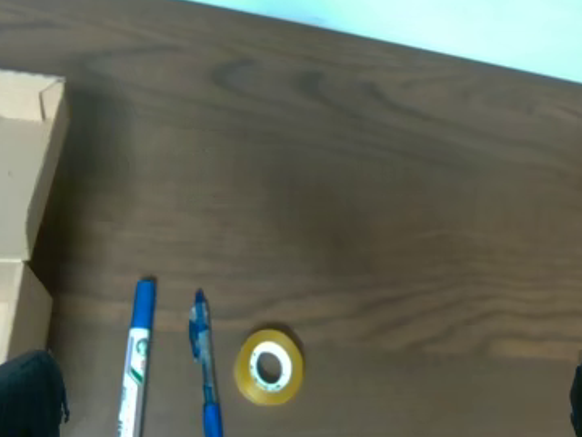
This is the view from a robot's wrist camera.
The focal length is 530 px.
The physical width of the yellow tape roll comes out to 0.055 m.
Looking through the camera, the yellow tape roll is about 0.409 m away.
